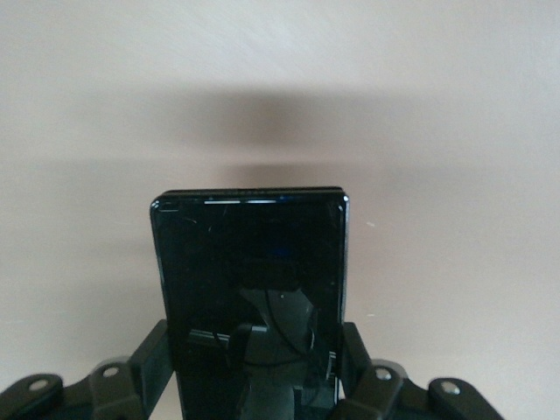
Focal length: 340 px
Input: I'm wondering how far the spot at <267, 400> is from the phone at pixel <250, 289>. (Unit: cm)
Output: Roughly 5.4 centimeters in a straight line.
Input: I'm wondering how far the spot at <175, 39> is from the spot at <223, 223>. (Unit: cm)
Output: Roughly 12.6 centimeters in a straight line.
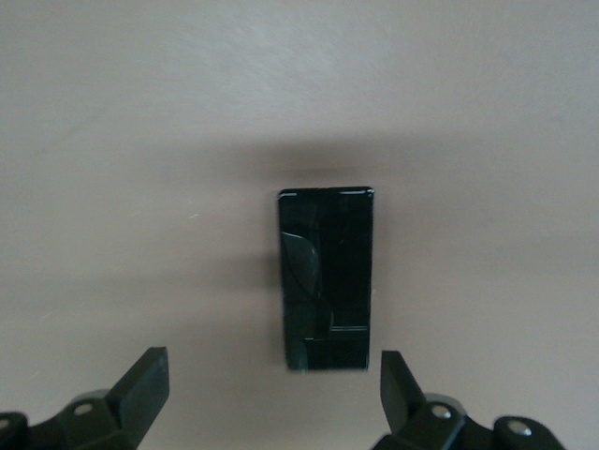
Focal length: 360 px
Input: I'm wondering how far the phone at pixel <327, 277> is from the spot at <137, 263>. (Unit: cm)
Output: Roughly 15.2 centimeters in a straight line.
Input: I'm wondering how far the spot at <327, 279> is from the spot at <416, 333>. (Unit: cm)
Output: Roughly 9.9 centimeters in a straight line.
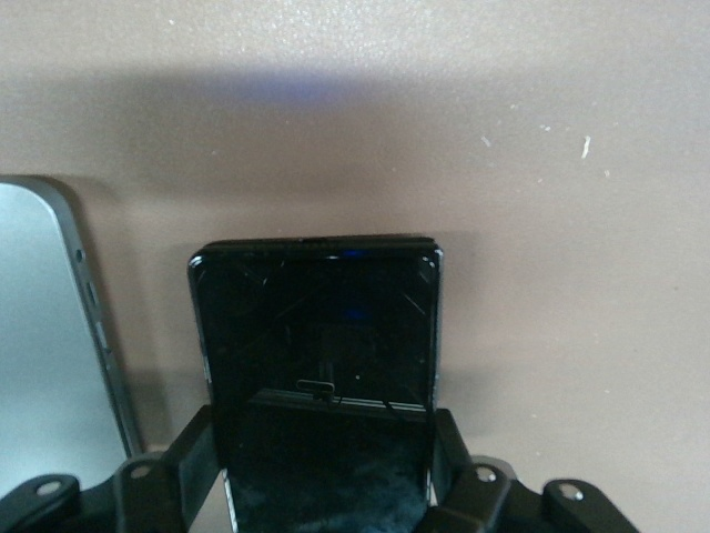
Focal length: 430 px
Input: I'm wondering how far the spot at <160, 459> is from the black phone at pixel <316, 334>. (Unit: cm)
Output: Roughly 5.5 centimeters in a straight line.
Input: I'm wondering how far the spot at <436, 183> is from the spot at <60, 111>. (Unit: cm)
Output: Roughly 10.1 centimeters in a straight line.
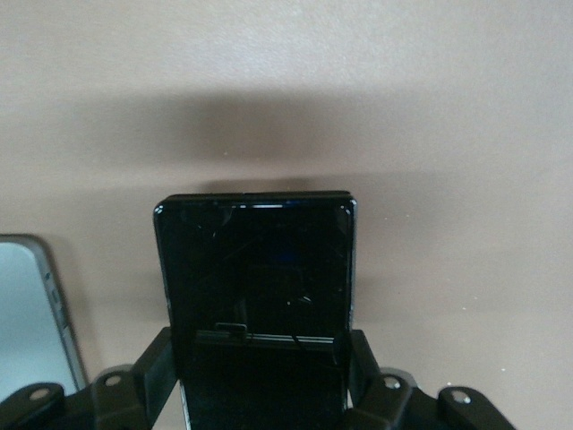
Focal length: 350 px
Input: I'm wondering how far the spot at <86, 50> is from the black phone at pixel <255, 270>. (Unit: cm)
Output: Roughly 11.9 centimeters in a straight line.
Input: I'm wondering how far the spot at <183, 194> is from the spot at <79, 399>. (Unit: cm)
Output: Roughly 7.4 centimeters in a straight line.
